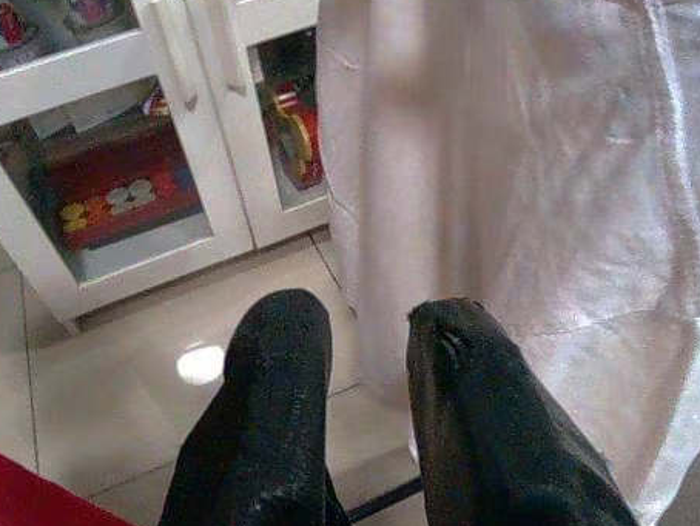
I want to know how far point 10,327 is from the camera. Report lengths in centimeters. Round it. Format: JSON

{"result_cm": 101}

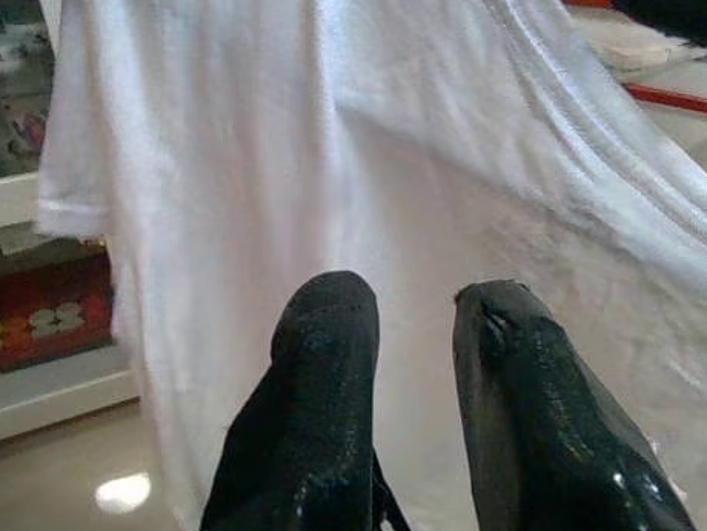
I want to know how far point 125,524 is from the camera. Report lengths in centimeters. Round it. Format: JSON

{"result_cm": 88}

